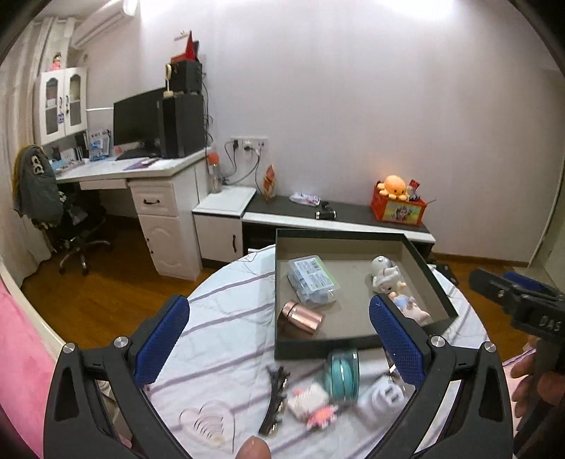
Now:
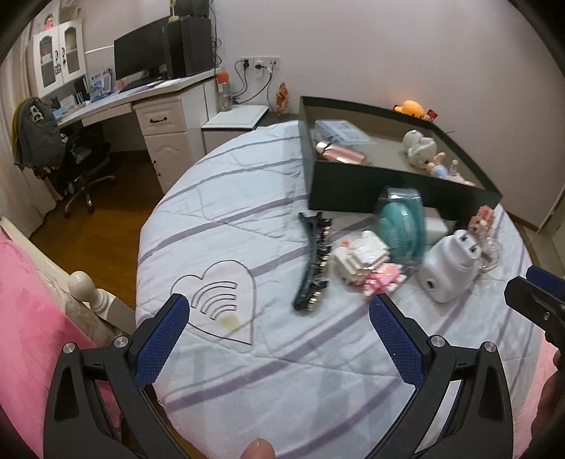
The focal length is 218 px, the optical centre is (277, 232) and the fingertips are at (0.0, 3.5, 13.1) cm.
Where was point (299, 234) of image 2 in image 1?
[265, 382]
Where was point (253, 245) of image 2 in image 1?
[233, 391]
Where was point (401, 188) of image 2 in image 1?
[345, 349]
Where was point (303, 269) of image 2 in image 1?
[267, 408]
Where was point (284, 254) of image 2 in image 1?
[254, 398]
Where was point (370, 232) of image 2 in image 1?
[317, 384]
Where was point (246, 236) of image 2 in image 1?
[228, 384]
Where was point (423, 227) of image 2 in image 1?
[357, 380]
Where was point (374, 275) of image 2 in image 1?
[314, 417]
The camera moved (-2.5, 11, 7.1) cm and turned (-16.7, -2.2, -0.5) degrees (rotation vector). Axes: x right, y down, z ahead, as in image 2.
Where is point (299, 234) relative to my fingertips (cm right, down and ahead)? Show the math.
In image 1: (265, 382)
Lens distortion: too large to triangulate
Depth by eye ≈ 18.8 cm
Right of the camera = (x - centre x) * depth / focal length = (299 - 277) * 18.8 / 218 = 1.9 cm
Down from the camera = (y - centre y) * depth / focal length = (234 - 232) * 18.8 / 218 = 0.2 cm
Offset = (right, down, depth) - fingertips = (1.9, 0.2, 18.8) - (0.0, 3.5, 13.1) = (1.9, -3.3, 5.7) cm
Would the fingertips close on that exact spot? no
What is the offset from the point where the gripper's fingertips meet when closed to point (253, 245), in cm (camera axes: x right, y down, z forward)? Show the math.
In image 1: (233, 391)
Lens distortion: too large to triangulate
Depth by eye ≈ 17.8 cm
Right of the camera = (x - centre x) * depth / focal length = (253 - 277) * 17.8 / 218 = -2.0 cm
Down from the camera = (y - centre y) * depth / focal length = (245 - 232) * 17.8 / 218 = 1.1 cm
Offset = (right, down, depth) - fingertips = (-2.0, 1.1, 17.8) - (0.0, 3.5, 13.1) = (-2.0, -2.4, 4.7) cm
Would the fingertips close on that exact spot? no
